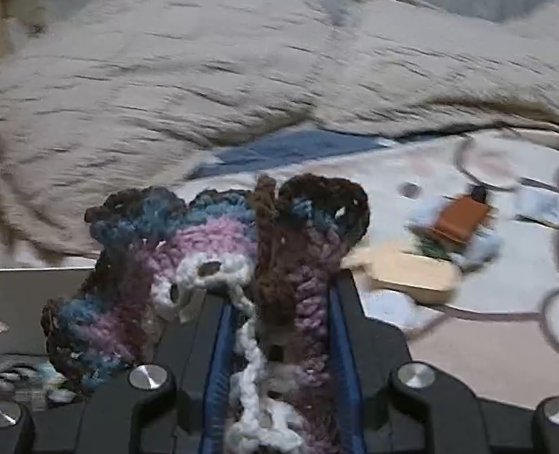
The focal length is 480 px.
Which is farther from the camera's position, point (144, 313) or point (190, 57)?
point (190, 57)

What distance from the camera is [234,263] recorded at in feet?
0.369

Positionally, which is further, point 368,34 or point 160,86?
point 368,34

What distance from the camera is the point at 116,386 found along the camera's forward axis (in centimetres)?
7.8

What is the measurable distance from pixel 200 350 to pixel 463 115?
64.5 centimetres

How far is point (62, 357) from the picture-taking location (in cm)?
12.6

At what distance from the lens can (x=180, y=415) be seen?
0.253 feet

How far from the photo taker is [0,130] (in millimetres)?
553

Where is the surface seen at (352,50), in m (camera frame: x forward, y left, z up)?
(0.771, -0.124, 0.296)

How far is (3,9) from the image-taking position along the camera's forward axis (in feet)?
3.607

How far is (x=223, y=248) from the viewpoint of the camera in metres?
0.118

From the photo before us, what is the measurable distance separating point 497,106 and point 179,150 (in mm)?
455

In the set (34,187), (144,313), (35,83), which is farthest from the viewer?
(35,83)

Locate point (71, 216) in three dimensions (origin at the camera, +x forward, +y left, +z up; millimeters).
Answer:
(523, 241, 8)

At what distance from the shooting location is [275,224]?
0.114 m

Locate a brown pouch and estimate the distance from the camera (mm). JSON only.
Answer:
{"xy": [458, 218], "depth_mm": 484}

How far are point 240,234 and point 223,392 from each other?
42 millimetres

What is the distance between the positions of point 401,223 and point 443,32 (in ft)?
1.408
